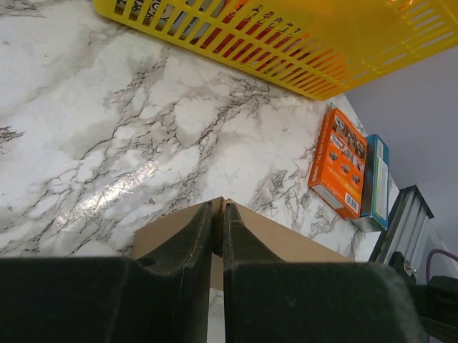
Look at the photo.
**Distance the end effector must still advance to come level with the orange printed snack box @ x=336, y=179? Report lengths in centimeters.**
19cm

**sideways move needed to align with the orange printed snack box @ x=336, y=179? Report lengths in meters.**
0.17m to the right

